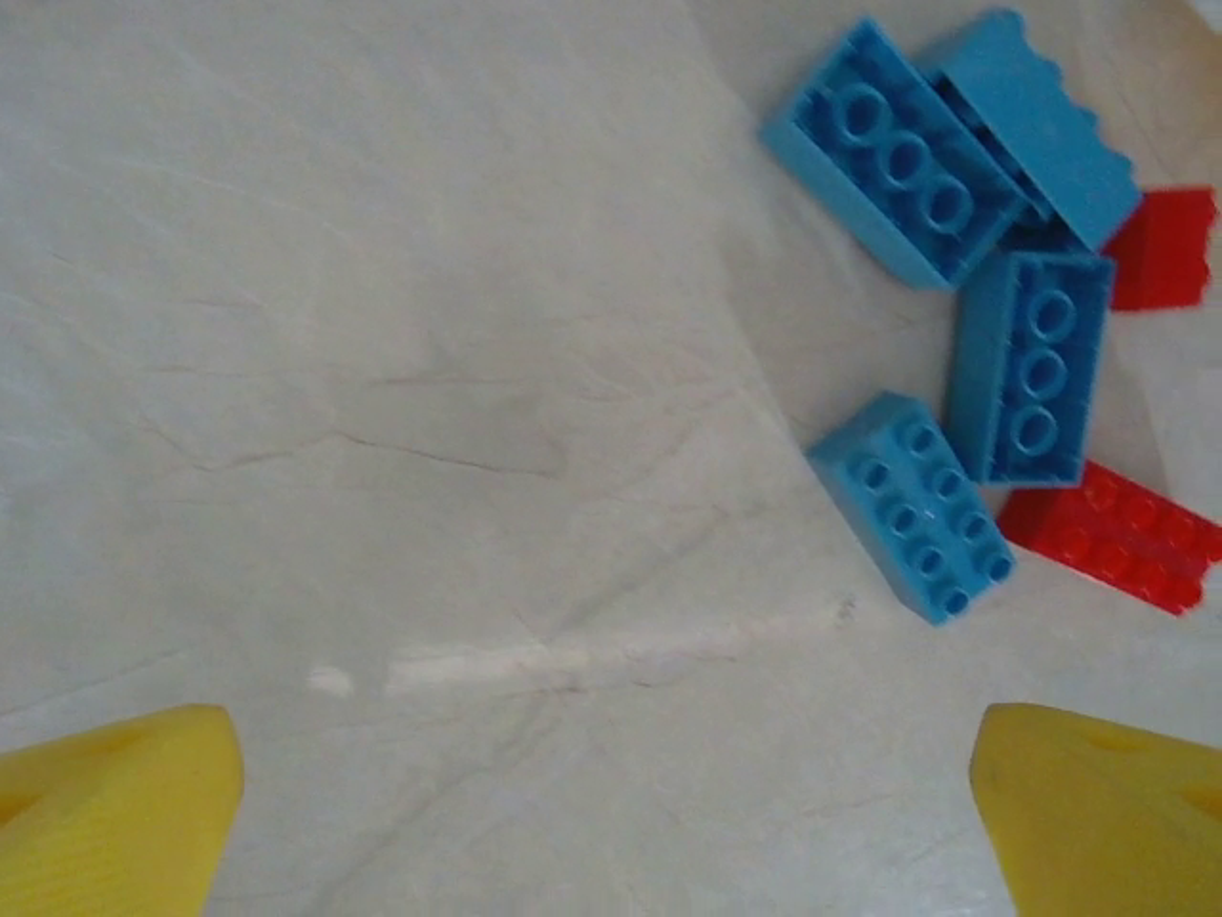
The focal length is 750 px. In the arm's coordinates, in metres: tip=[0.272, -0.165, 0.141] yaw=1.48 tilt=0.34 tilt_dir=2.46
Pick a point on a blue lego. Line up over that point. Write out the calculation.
Blue lego: pixel (1033, 306)
Going straight down, the gripper lands at: (519, 511)
Gap right in the image: about 0.138 m
Gap up in the image: about 0.056 m
Image right, in the arm's axes = (cos(yaw), sin(yaw)) = (cos(1.48), sin(1.48)) = (0.091, 0.996)
Image up, in the arm's axes = (-sin(yaw), cos(yaw)) = (-0.996, 0.091)
Move = gap right * image right + gap up * image up = 0.138 * (0.091, 0.996) + 0.056 * (-0.996, 0.091) = (-0.043, 0.143) m
Goal = tip + move = (0.272, -0.165) + (-0.043, 0.143) = (0.229, -0.022) m
Length of the move = sqrt((-0.043)^2 + 0.143^2) = 0.149 m
Lined up before moving (within 0.02 m)? 0.149 >= 0.02, so no
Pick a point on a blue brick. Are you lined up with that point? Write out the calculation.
Blue brick: pixel (888, 469)
Going straight down, the gripper lands at: (519, 511)
Gap right in the image: about 0.098 m
Gap up in the image: about 0.012 m
Image right, in the arm's axes = (cos(yaw), sin(yaw)) = (cos(1.48), sin(1.48)) = (0.091, 0.996)
Image up, in the arm's axes = (-sin(yaw), cos(yaw)) = (-0.996, 0.091)
Move = gap right * image right + gap up * image up = 0.098 * (0.091, 0.996) + 0.012 * (-0.996, 0.091) = (-0.003, 0.099) m
Goal = tip + move = (0.272, -0.165) + (-0.003, 0.099) = (0.269, -0.066) m
Length of the move = sqrt((-0.003)^2 + 0.099^2) = 0.099 m
Lined up (within 0.02 m)? 0.099 >= 0.02, so no
